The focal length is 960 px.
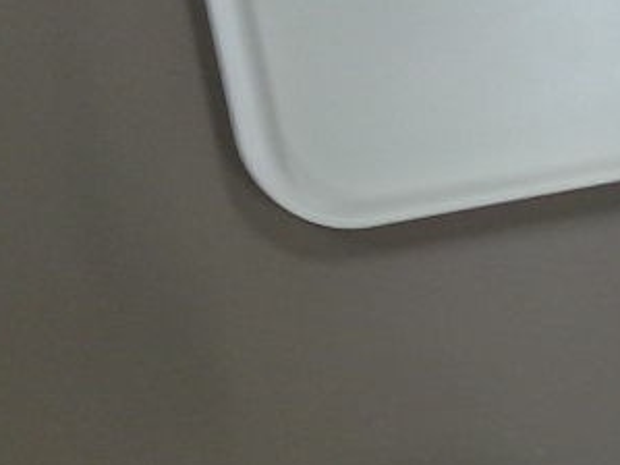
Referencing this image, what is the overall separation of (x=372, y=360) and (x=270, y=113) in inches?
3.46

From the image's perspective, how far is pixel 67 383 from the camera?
30.5 centimetres

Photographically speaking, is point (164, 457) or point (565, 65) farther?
point (565, 65)

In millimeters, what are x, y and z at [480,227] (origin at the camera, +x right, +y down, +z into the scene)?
(57, -2, 319)

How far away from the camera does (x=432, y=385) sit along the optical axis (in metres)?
0.307

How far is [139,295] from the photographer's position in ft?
1.021

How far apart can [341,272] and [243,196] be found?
0.040 metres

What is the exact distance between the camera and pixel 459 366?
0.309m

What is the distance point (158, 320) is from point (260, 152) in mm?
62

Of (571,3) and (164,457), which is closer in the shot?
(164,457)

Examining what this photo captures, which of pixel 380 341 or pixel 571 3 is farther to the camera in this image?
pixel 571 3

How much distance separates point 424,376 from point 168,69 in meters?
0.131

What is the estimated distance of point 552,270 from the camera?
12.48 inches

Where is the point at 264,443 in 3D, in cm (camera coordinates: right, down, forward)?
(-1.4, 6.5, 30.2)

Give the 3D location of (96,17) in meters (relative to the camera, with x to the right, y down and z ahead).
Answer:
(-0.069, -0.071, 0.331)

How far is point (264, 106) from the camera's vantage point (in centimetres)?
32.5

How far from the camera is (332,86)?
328 millimetres

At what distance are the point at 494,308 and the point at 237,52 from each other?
0.120 m

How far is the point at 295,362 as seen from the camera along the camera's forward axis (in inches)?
12.12

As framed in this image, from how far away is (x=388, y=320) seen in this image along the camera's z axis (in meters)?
0.312

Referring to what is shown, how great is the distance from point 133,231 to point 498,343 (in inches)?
4.81
